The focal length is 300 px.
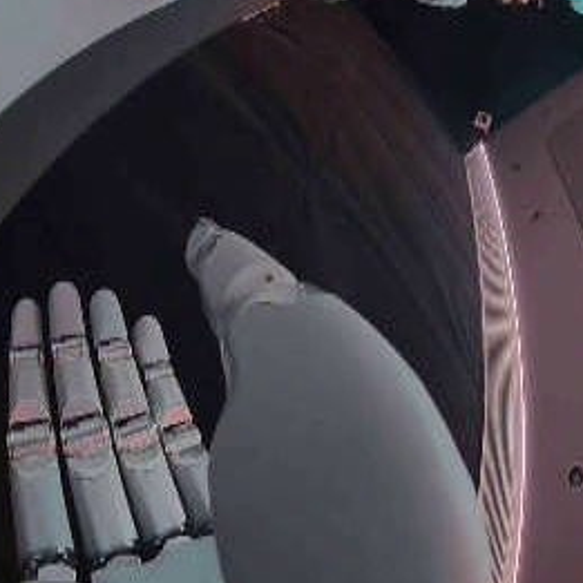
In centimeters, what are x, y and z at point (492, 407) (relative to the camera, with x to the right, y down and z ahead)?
(126.1, 51.1, 158.8)

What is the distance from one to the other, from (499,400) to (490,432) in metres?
0.175

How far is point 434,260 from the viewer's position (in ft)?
4.937

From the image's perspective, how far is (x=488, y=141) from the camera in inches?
95.53

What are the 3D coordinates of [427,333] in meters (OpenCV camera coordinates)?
(0.611, 0.134, 1.276)

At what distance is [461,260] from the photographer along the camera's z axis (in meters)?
1.796

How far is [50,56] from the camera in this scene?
0.455 ft

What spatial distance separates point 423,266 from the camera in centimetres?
139.8

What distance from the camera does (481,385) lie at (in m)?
1.609

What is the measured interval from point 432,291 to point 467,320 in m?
0.464

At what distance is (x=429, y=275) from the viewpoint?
4.675 ft

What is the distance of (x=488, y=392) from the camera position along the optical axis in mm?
1651

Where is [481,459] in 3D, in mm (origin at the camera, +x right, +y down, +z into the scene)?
(1120, 707, 1437)

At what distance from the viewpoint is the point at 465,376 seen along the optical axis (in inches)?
57.70
